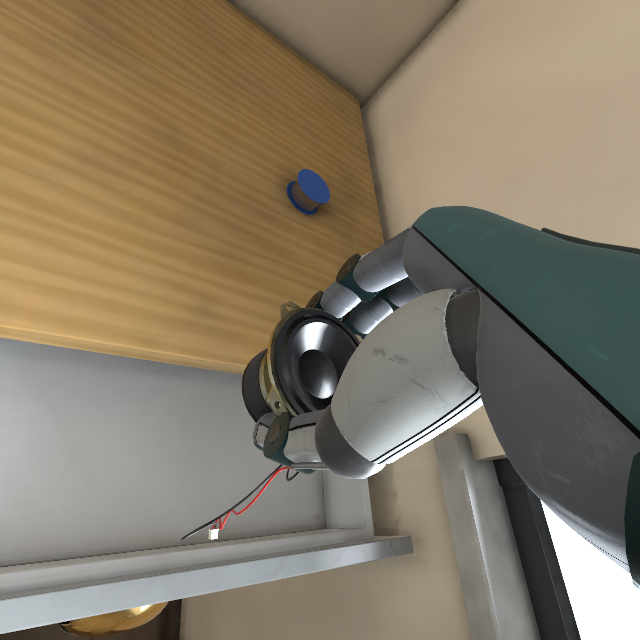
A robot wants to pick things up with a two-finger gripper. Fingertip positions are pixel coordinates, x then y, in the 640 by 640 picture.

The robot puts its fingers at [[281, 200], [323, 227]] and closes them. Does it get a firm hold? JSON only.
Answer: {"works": false, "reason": "slips"}

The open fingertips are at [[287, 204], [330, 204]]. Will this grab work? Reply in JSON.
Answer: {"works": true}

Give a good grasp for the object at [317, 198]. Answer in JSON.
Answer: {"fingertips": [[285, 174], [324, 215]]}

